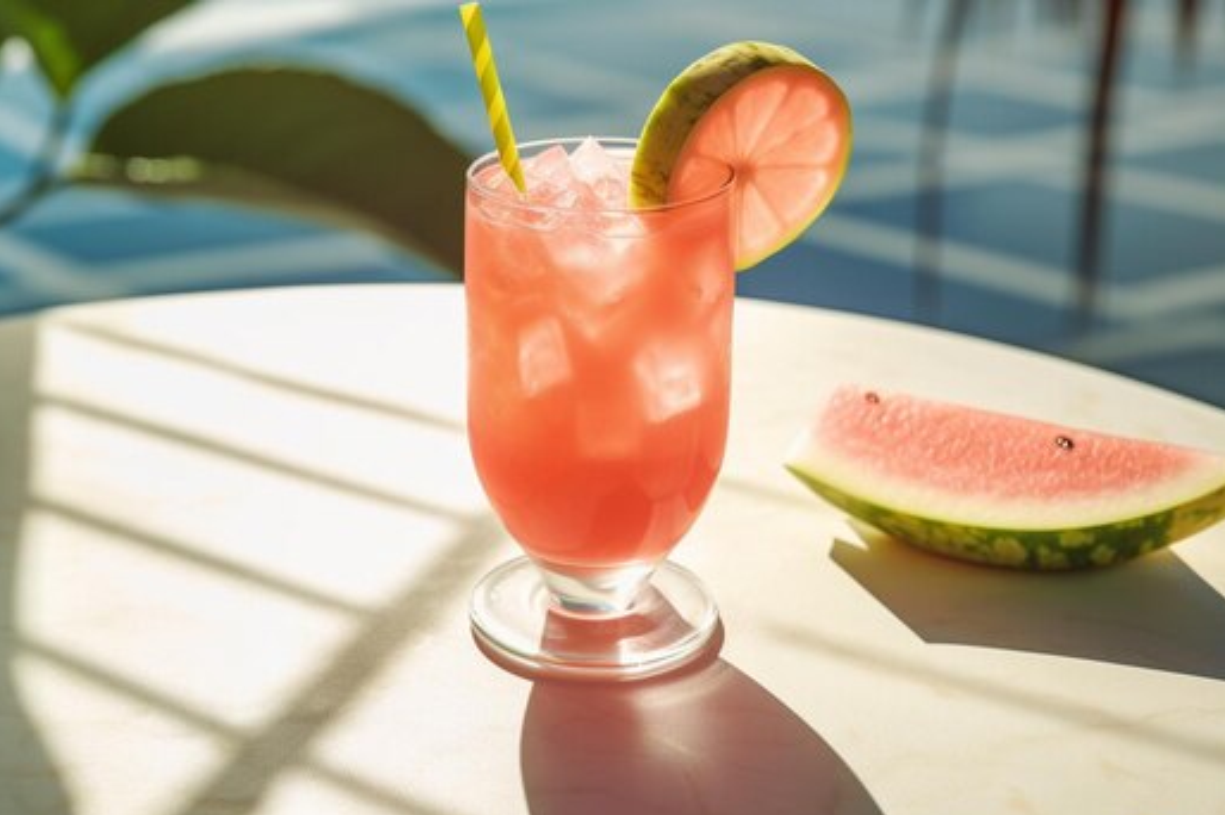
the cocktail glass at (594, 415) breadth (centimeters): 7
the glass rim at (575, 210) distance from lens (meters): 0.80
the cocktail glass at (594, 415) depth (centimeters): 82
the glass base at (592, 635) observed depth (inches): 33
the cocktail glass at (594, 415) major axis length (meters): 0.15
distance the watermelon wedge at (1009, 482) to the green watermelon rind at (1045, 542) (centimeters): 4
